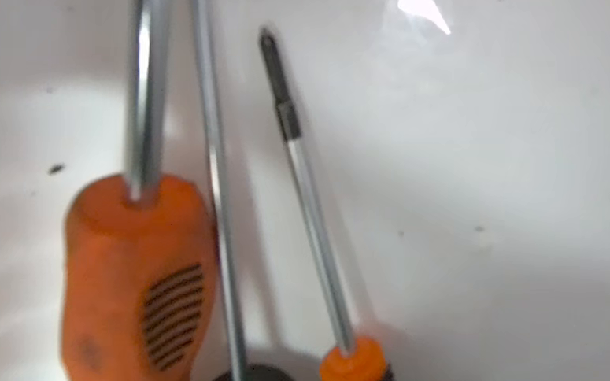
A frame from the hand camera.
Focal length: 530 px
1. Please tell me the depth of the spot at (131,357) as seen from the camera. Roughly is fine.
Approx. 9 cm
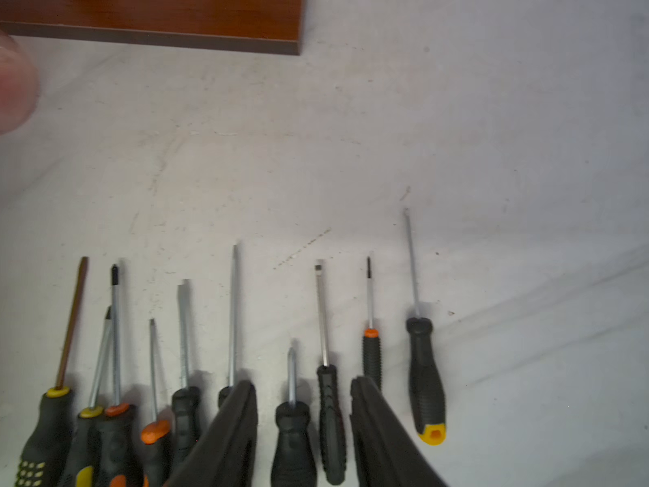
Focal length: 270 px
2. Please tell me the depth of the spot at (338,154) as seen from the camera. Roughly is fine.
Approx. 22 cm
